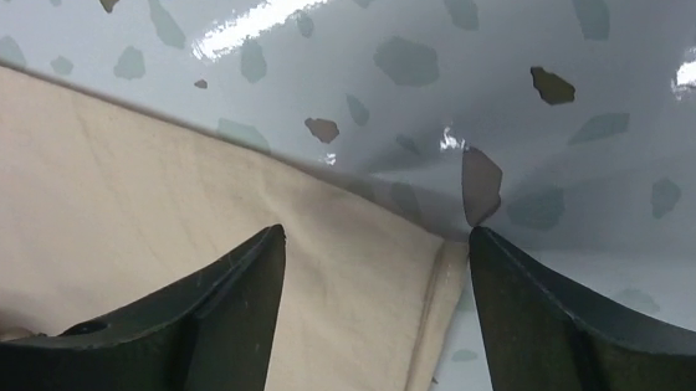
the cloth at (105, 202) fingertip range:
13.4 centimeters
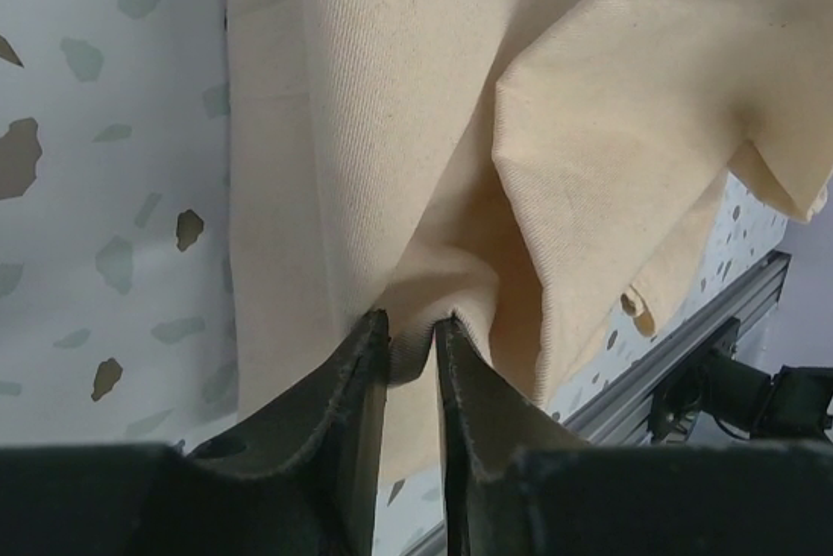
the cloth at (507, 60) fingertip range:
7.2 centimeters
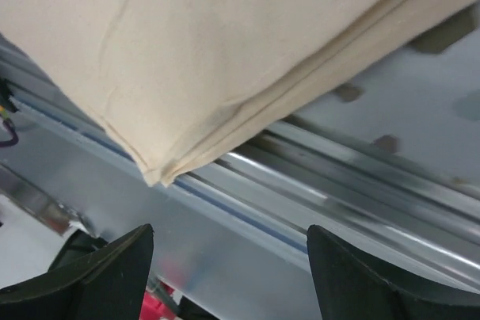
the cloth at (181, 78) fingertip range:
7.3 centimeters
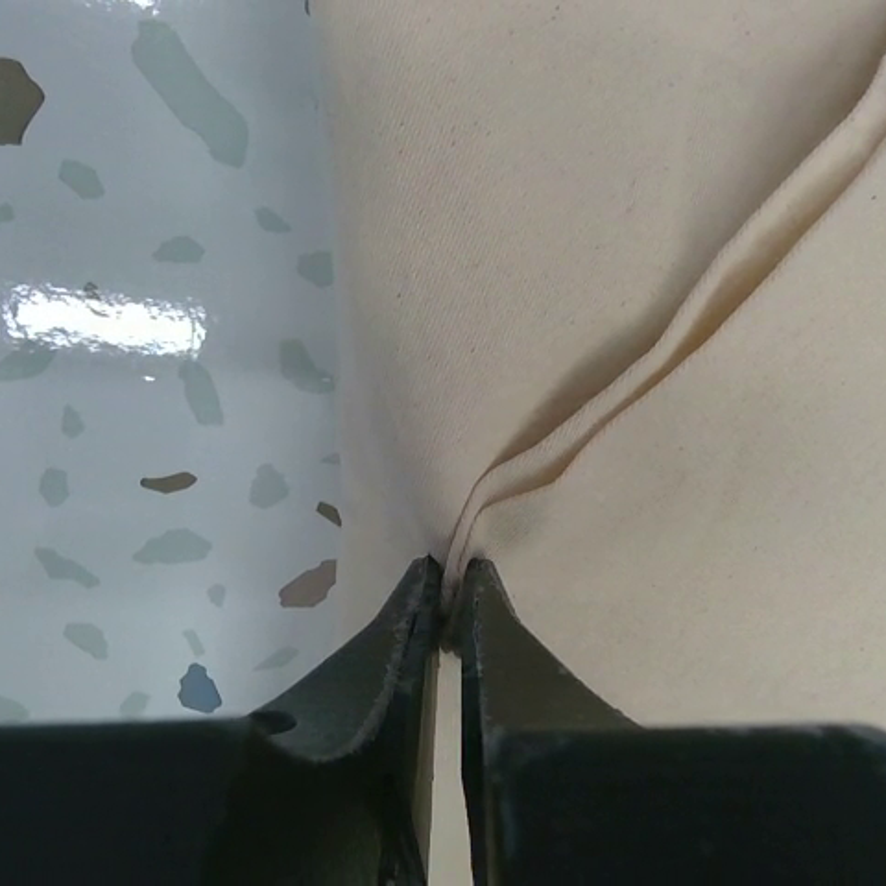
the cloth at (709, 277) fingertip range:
10.4 centimeters
